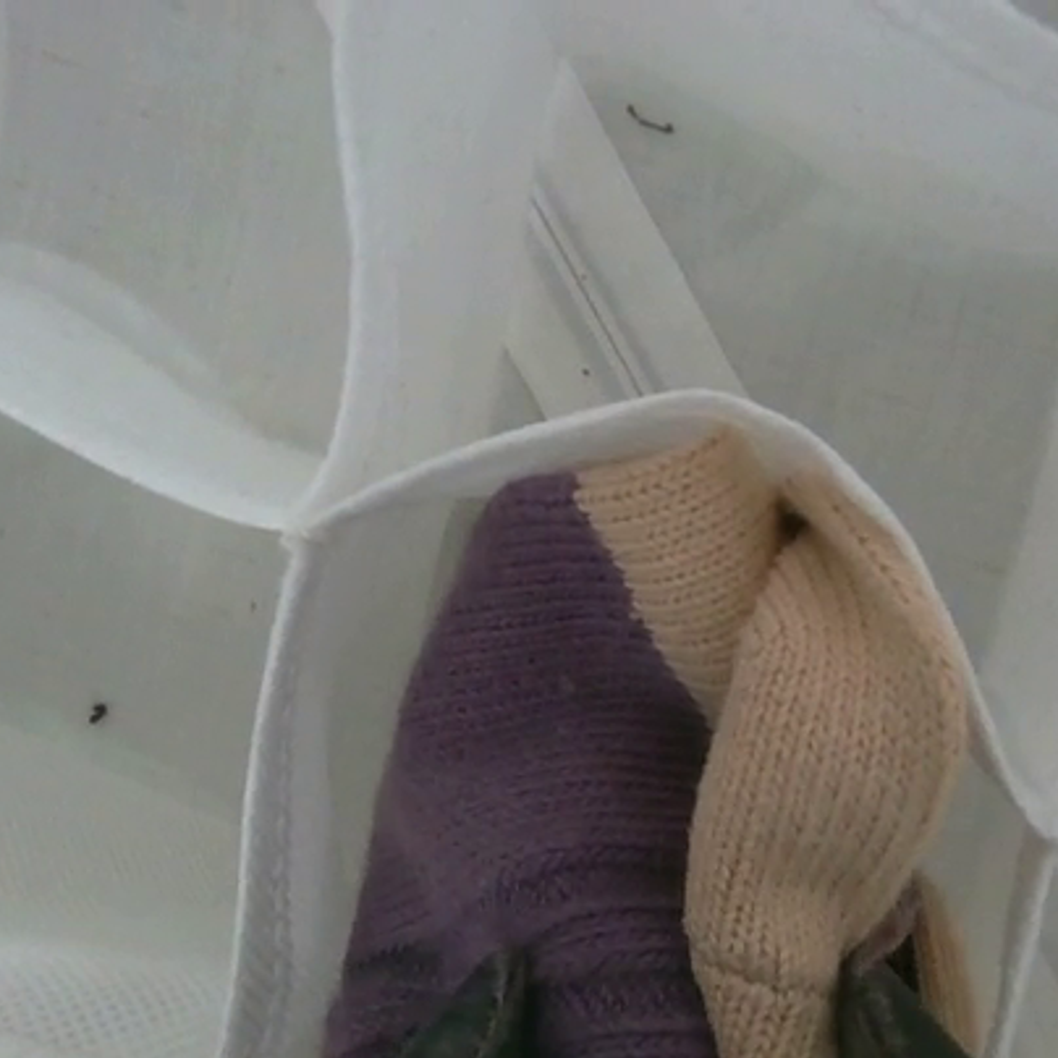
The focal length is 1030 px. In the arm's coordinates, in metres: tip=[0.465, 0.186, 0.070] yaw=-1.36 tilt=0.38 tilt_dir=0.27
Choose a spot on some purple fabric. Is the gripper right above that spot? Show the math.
Purple fabric: at (535, 800)
Where the gripper would land: (681, 1004)
Gap right in the picture: about -0.012 m
Gap up in the picture: about 0.021 m
Picture right, in the arm's axes = (cos(yaw), sin(yaw)) = (cos(-1.36), sin(-1.36)) = (0.209, -0.978)
Picture up, in the arm's axes = (-sin(yaw), cos(yaw)) = (0.978, 0.209)
Move = gap right * picture right + gap up * picture up = -0.012 * (0.209, -0.978) + 0.021 * (0.978, 0.209) = (0.018, 0.016) m
New position = tip + move = (0.465, 0.186) + (0.018, 0.016) = (0.483, 0.202) m
Distance to move = sqrt(0.018^2 + 0.016^2) = 0.024 m
Lined up (within 0.02 m)? 0.024 >= 0.02, so no
